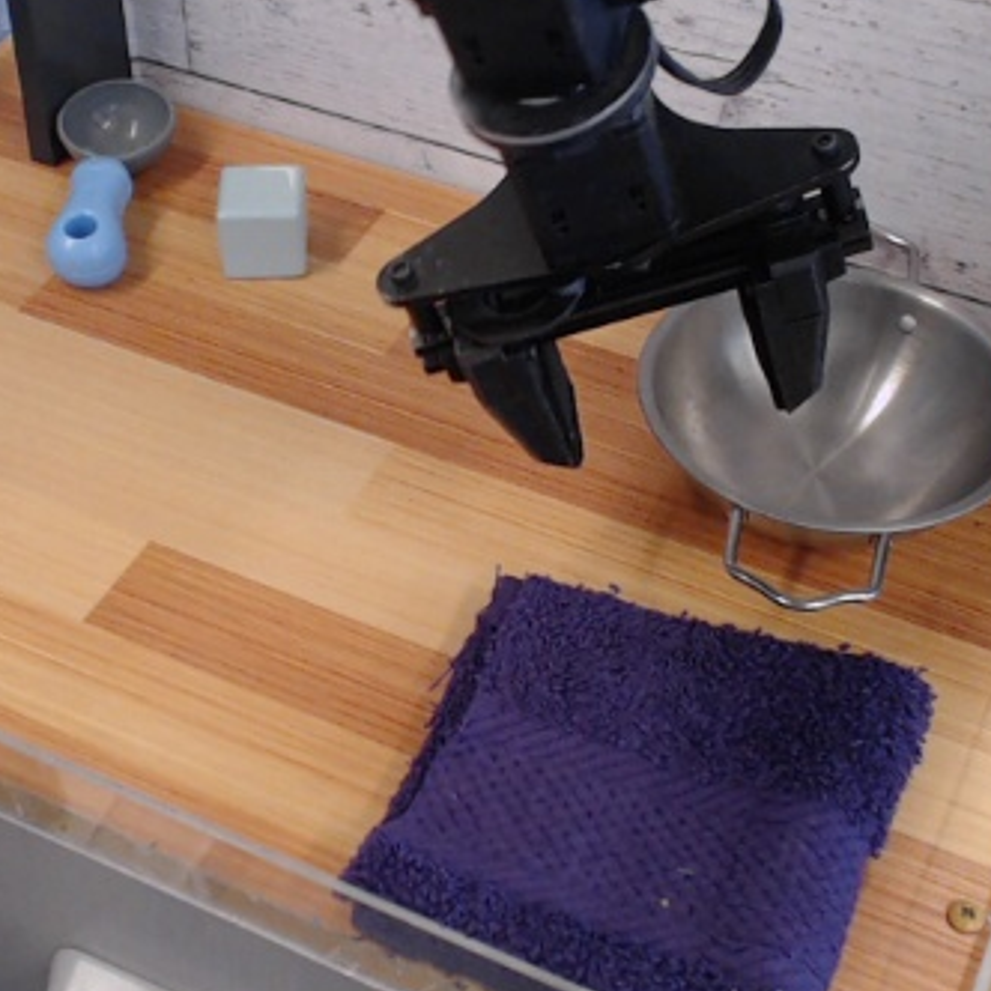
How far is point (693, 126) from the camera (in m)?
0.38
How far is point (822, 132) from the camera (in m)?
0.37
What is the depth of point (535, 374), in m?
0.40
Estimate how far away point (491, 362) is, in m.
0.39
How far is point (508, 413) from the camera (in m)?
0.41
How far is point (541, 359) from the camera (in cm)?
41.3
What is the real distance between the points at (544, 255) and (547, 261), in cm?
0.2
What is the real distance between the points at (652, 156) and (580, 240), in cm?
2.5
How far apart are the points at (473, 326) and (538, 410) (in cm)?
2.6
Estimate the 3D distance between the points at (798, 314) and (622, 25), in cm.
8.0
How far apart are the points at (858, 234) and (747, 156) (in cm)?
2.9
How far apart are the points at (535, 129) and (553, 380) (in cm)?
9.6
